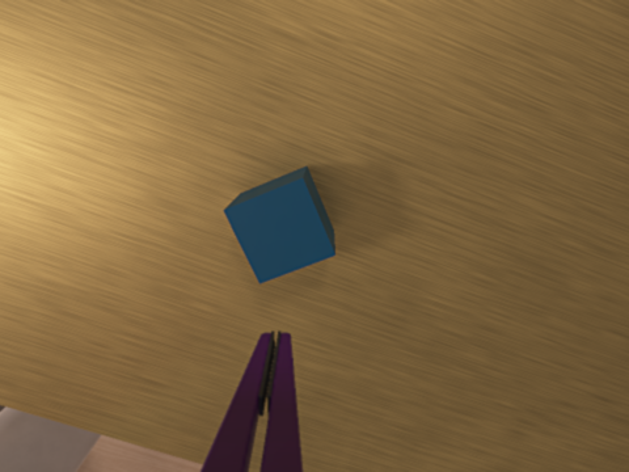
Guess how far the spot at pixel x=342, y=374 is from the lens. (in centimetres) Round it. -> 28 centimetres
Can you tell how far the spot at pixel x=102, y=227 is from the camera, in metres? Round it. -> 0.25 metres
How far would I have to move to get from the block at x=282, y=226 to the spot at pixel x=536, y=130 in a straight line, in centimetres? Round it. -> 16 centimetres
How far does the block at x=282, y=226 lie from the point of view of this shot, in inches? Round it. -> 8 inches
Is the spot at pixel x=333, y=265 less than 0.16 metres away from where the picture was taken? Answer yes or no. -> no
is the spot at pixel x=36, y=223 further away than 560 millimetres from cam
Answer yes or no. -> no
